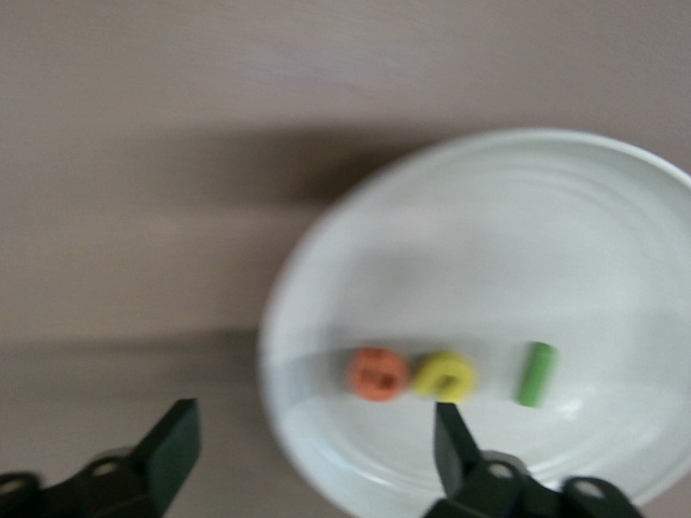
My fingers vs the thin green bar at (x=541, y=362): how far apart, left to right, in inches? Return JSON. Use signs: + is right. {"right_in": 3.9}
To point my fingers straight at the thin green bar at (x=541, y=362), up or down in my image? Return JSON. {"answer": "up"}
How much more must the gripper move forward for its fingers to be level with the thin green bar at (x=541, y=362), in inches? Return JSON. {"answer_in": 1.0}
